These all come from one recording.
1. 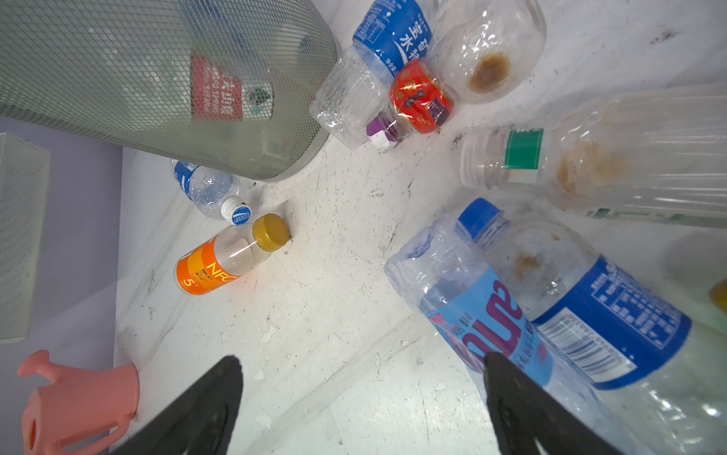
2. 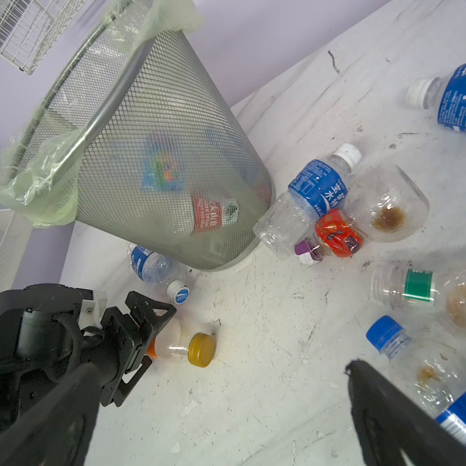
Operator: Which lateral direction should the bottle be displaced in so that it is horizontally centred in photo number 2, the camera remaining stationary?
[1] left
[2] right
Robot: [1]
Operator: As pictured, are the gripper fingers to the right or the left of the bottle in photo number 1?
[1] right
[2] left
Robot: [1]
